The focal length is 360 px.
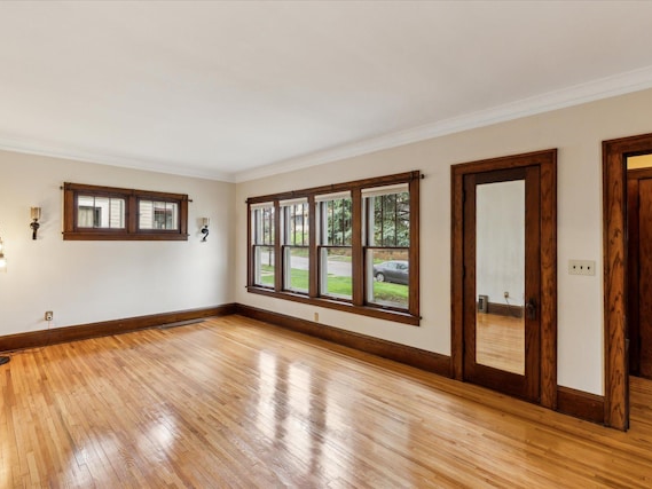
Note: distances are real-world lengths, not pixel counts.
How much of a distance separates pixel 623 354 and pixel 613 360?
3.3 inches

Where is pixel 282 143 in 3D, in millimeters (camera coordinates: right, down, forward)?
(-593, -1352, 4766)

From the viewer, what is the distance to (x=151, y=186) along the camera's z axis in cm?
584

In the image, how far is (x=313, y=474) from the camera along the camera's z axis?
7.41 feet

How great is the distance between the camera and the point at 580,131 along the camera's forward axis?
3135mm

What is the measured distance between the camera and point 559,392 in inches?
126

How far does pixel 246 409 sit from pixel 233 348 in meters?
1.80

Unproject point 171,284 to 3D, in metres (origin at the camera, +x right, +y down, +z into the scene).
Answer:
(-2.70, 0.70, 6.09)

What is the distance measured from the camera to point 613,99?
2.98 meters

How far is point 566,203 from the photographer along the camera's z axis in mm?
3192

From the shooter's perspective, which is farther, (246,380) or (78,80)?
(246,380)

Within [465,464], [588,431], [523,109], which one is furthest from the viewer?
[523,109]

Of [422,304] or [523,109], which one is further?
[422,304]

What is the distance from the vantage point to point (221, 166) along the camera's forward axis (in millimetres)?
6153

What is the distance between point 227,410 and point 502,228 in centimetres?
308

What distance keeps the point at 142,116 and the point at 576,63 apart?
3840 mm

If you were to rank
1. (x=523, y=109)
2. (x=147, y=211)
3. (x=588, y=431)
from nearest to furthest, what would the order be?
1. (x=588, y=431)
2. (x=523, y=109)
3. (x=147, y=211)

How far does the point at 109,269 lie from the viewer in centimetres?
538

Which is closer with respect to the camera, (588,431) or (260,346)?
(588,431)

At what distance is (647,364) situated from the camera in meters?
3.99

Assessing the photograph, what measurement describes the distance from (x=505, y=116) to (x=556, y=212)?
3.41 ft

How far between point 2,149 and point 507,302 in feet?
20.6

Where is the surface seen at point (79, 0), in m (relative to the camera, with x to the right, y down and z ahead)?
(-1.33, -1.31, 1.86)
